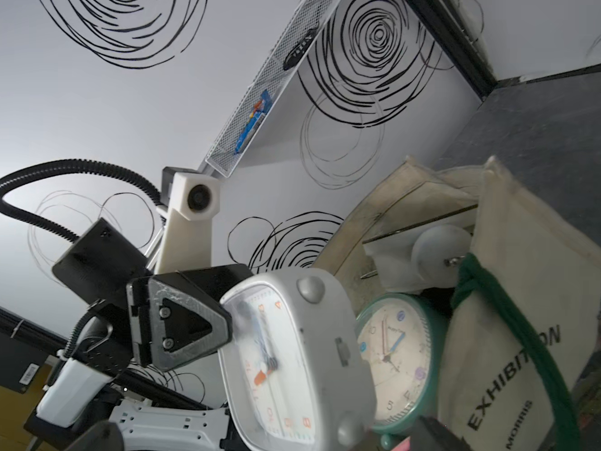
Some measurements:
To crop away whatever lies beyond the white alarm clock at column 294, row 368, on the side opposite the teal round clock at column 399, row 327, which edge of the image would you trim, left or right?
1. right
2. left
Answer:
2
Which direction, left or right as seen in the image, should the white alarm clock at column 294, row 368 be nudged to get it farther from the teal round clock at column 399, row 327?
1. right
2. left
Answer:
2
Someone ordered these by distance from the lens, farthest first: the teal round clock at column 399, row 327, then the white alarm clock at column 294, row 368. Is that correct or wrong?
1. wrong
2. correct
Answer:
2
